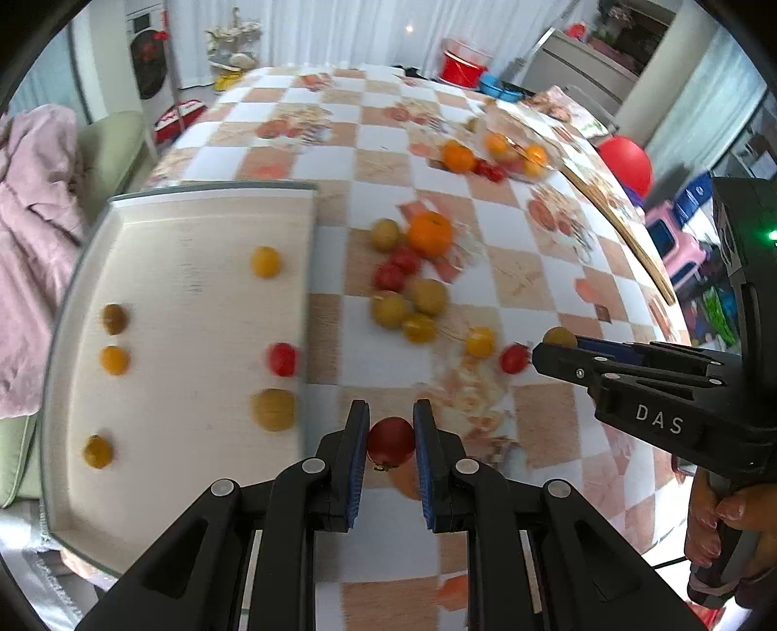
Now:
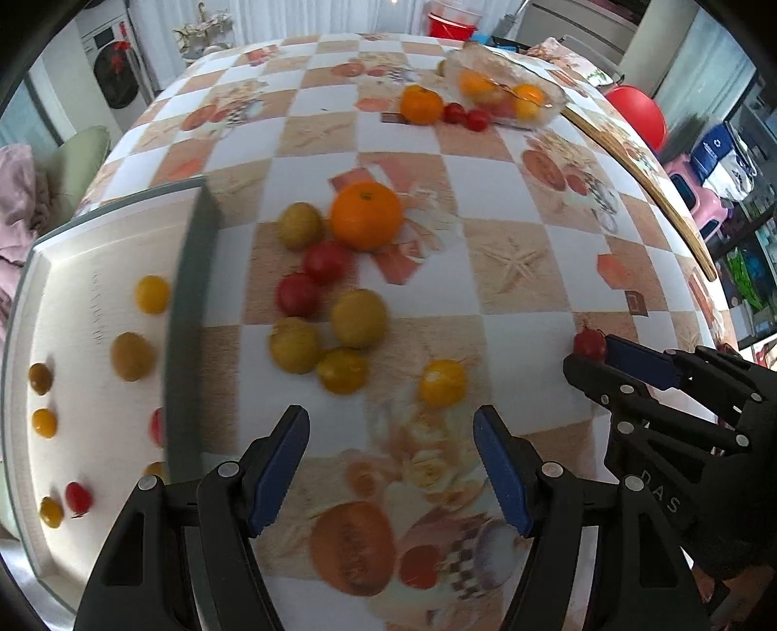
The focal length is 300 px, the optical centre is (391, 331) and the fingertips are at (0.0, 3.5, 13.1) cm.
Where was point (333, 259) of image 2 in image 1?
[412, 260]
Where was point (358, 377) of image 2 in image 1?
[429, 334]
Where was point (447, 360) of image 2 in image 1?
[485, 328]
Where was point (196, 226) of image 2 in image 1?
[312, 219]
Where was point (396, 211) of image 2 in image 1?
[449, 235]
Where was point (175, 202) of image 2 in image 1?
[287, 197]
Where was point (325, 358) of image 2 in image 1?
[412, 318]
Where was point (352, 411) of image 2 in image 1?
[422, 357]
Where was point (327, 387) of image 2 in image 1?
[408, 339]
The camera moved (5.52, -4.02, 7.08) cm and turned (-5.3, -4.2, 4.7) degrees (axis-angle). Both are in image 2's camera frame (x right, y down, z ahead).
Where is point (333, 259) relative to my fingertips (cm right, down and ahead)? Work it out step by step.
In image 1: (412, 260)
Lens distortion: small
Corrected for the turn = (412, 260) rotated by (5.3, 4.2, -4.7) degrees = (428, 227)
Disparity in x = 428 − 333 = 95 px
Pixels from centre = 428 − 391 = 37 px
Depth = (focal length × move right − pixels from centre × move ahead) / disparity = (300 × 5.52 − 37 × 7.08) / 95 = (1656 − 261.96) / 95 = 1394.04 / 95 = 14.7 cm
Right of the camera = (x − centre x) × depth / focal length = (333 − 391) × 14.7 / 300 = -2.8 cm
Down from the camera = (y − centre y) × depth / focal length = (259 − 331) × 14.7 / 300 = -3.5 cm
Offset = (right, down, depth) − fingertips = (-2.8, -3.5, 14.7) − (0.0, 3.5, 13.1) = (-2.8, -7.0, 1.6) cm
Between the fingers? no
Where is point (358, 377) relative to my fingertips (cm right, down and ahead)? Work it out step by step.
In image 1: (429, 334)
Lens distortion: small
Corrected for the turn = (429, 334) rotated by (5.3, 4.2, -4.7) degrees = (451, 302)
Disparity in x = 451 − 358 = 93 px
Pixels from centre = 451 − 391 = 60 px
Depth = (focal length × move right − pixels from centre × move ahead) / disparity = (300 × 5.52 − 60 × 7.08) / 93 = (1656 − 424.8) / 93 = 1231.2 / 93 = 13.2 cm
Right of the camera = (x − centre x) × depth / focal length = (358 − 391) × 13.2 / 300 = -1.5 cm
Down from the camera = (y − centre y) × depth / focal length = (377 − 331) × 13.2 / 300 = 2.0 cm
Offset = (right, down, depth) − fingertips = (-1.5, 2.0, 13.2) − (0.0, 3.5, 13.1) = (-1.5, -1.5, 0.1) cm
Between the fingers? maybe
